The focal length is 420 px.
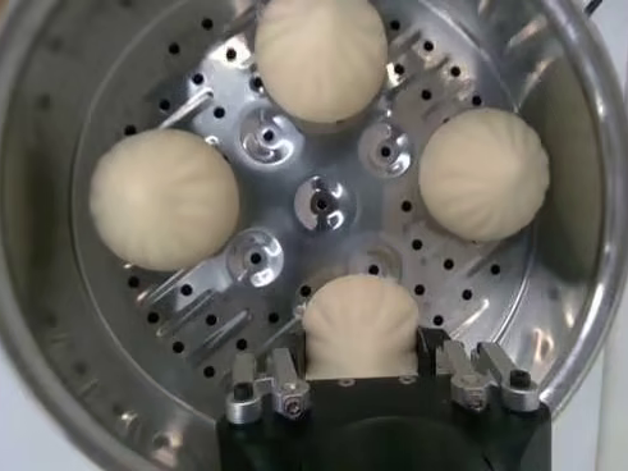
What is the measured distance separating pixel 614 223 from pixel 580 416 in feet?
1.06

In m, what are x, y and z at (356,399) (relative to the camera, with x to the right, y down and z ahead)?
(0.015, 0.059, 0.149)

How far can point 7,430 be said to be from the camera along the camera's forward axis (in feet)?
1.26

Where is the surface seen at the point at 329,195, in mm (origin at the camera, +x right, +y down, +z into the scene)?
(9, -24, 249)

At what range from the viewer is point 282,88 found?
22.0cm

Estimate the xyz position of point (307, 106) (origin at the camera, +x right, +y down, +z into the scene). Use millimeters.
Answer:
(-3, -67, 222)

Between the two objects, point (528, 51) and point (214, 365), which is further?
point (214, 365)

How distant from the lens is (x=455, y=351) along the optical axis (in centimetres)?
18.8

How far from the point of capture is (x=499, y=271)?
0.25 m

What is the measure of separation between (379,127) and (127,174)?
0.455ft

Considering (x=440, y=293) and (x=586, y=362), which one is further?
(x=440, y=293)

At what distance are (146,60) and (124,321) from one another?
144mm

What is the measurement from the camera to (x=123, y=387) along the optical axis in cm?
22.4

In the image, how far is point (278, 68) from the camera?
0.707 ft

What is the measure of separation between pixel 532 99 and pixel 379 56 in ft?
0.30

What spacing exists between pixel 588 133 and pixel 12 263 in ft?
0.92

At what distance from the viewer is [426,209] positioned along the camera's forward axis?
0.809 feet

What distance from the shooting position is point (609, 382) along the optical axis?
1.399 feet

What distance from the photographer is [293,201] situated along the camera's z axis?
0.816ft

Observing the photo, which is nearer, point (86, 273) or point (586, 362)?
point (586, 362)

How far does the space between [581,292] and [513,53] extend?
13.5cm
